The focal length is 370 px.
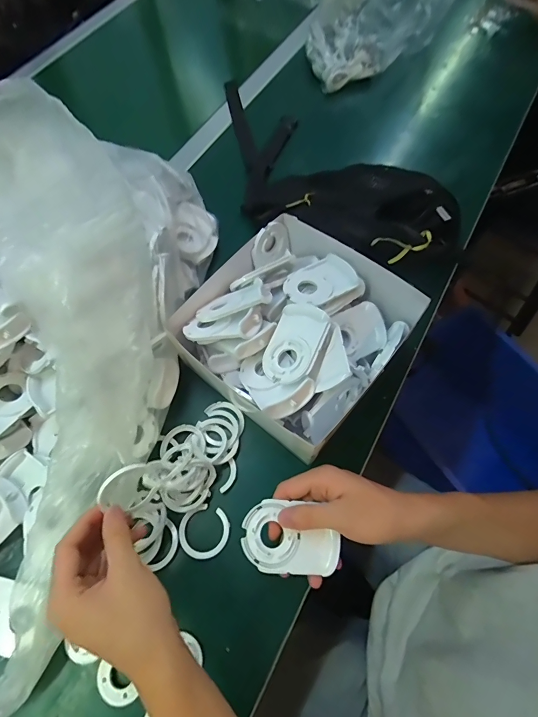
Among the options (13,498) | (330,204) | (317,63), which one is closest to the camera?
(13,498)

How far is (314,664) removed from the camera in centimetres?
46.1

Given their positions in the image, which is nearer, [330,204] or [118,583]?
[118,583]

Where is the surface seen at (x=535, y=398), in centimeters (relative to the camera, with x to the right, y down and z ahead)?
(76.1, 11.3, 105.9)

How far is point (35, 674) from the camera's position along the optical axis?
32.2 centimetres

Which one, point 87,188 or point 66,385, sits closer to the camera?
point 66,385

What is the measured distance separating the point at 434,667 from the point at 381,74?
874 millimetres

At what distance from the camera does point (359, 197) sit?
543 millimetres

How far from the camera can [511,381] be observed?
1.107m

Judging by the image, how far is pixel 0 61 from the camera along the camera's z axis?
1.377 m

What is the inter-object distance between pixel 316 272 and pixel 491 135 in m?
0.430

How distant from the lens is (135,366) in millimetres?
328

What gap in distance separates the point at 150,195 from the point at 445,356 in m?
1.105

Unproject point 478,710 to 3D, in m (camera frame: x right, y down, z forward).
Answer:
(0.160, 0.269, 0.283)

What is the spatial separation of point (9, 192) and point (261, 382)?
0.315 metres

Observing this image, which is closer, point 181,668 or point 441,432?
point 181,668

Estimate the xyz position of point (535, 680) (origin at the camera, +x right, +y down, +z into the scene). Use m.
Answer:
(0.183, 0.221, 0.254)

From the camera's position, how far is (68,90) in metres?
1.745

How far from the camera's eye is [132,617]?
0.857 feet

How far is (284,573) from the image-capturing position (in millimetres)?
312

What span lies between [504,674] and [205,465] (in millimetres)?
296

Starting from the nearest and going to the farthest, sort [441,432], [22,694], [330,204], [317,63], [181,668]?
[181,668] < [22,694] < [330,204] < [317,63] < [441,432]

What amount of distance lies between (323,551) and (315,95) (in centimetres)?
78.4
